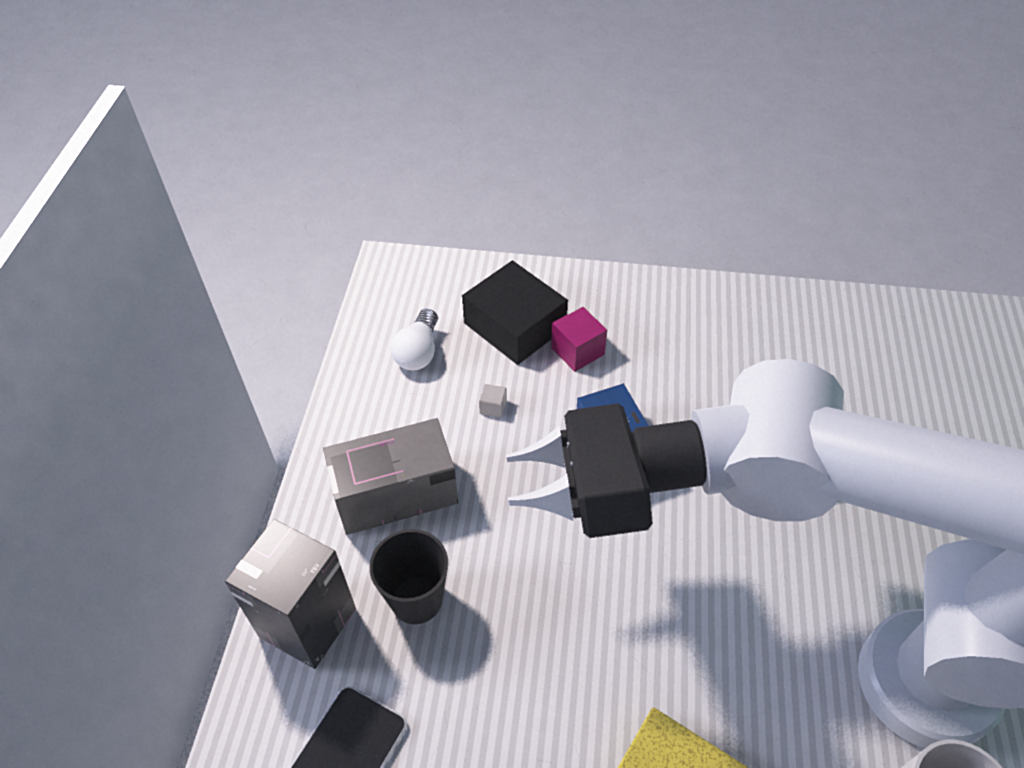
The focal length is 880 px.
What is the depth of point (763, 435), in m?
0.70
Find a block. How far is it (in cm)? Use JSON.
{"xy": [493, 400], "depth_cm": 101.3}
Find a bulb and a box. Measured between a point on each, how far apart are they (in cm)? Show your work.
Bulb: pixel (415, 341), depth ~ 103.8 cm
Box: pixel (513, 311), depth ~ 106.2 cm
Gap in the image plane ~ 12.1 cm
Depth gap = 106.2 - 103.8 = 2.4 cm
Total distance = sqrt(gap in the image plane**2 + depth gap**2) = sqrt(12.1**2 + 2.4**2) = 12.3 cm
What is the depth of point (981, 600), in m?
0.68
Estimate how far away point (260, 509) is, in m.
1.69
